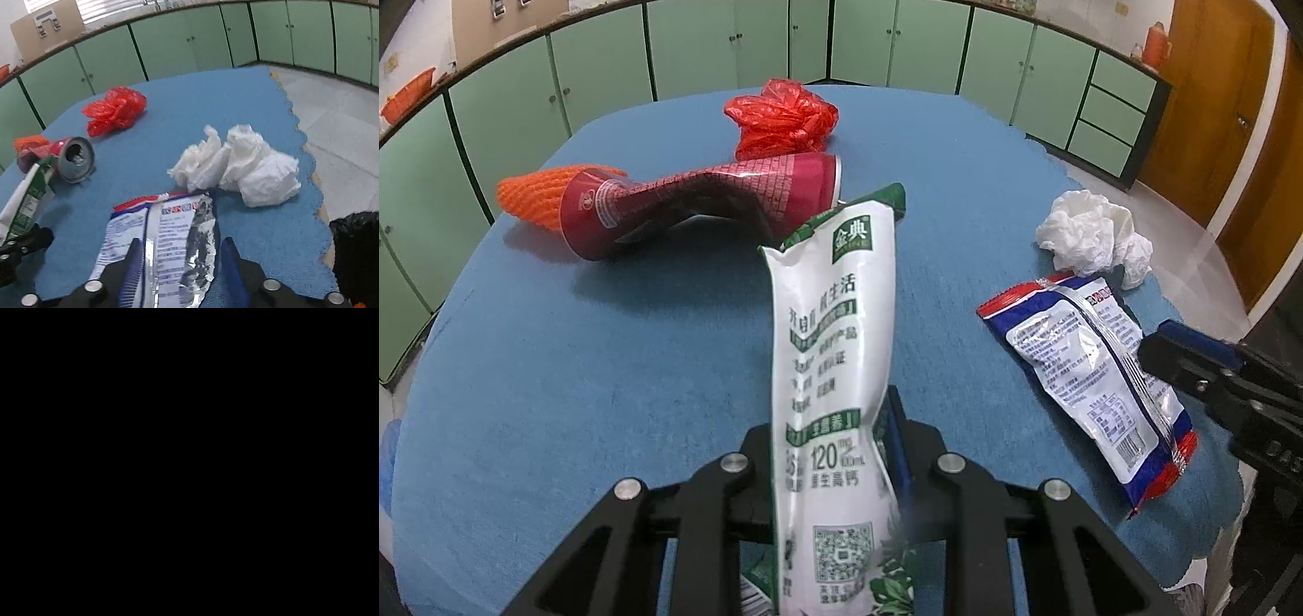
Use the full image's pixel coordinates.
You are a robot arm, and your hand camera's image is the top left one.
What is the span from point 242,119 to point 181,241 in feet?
0.578

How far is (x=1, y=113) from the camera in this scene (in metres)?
1.086

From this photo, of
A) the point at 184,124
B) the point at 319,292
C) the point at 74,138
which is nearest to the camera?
the point at 319,292

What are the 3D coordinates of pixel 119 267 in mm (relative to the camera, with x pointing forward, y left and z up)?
(84, 30, -48)

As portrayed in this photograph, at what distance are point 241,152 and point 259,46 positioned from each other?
2.476 m

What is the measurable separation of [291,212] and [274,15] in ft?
7.625

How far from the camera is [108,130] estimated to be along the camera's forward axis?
32.9 cm

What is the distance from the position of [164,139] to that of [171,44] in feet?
5.442

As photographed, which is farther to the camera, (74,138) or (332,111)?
(332,111)

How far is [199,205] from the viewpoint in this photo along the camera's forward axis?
0.153 metres

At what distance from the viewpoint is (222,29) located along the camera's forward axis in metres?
1.892

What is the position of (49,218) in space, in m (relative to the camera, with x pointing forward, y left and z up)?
(0.204, 0.155, -0.066)

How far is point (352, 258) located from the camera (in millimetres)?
328

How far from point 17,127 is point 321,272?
1687 mm

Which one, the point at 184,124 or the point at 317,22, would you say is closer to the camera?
the point at 184,124

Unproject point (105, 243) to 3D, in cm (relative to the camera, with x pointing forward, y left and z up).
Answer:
(14.9, 6.3, -6.6)

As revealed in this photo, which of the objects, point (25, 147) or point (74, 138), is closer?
point (74, 138)

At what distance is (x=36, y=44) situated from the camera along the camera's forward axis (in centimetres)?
123.5

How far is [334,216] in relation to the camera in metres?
0.643

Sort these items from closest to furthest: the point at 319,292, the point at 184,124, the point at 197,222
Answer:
the point at 319,292
the point at 197,222
the point at 184,124

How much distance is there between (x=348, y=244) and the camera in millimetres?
316

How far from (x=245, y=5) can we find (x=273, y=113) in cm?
233.7

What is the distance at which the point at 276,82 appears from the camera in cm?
32.8
